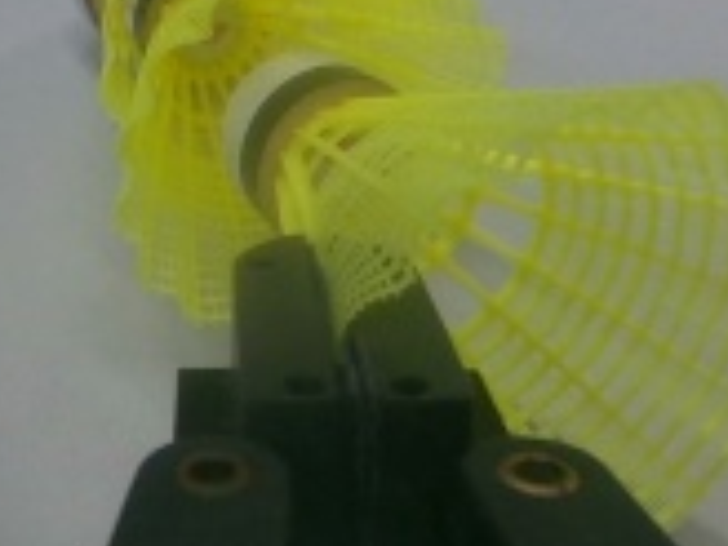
**Question:** Which object lies further away from the lens, the spot at pixel (406, 290) or the spot at pixel (68, 397)? Answer in JSON.
**Answer:** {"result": "spot at pixel (68, 397)"}

**Question:** What's the depth to the shuttlecocks @ (357, 99)? Measure in inches. Answer in JSON.
**Answer:** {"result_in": 4.2}

**Question:** From the camera's point of view, is the spot at pixel (410, 197) more than 2 inches away? Answer in JSON.
**Answer:** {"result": true}

**Question:** Estimate the distance that separates the spot at pixel (410, 197) and the shuttlecocks @ (357, 99). Measure in inches. Answer in JSON.
**Answer:** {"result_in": 0.6}

**Question:** Compute the depth of the spot at pixel (210, 250) in camera coordinates. Measure in inches. Answer in JSON.
**Answer:** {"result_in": 5.7}

**Question:** Compute the depth of the spot at pixel (135, 526) in camera coordinates. Measure in inches. Answer in JSON.
**Answer:** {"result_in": 2.5}

**Question:** Could you tell me how far apart the spot at pixel (588, 361) and the spot at pixel (135, 526) really are? Measure in inches. Answer in JSON.
**Answer:** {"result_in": 3.6}

**Question:** Estimate depth: the spot at pixel (135, 419). Measure in inches. Answer in JSON.
**Answer:** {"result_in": 6.1}

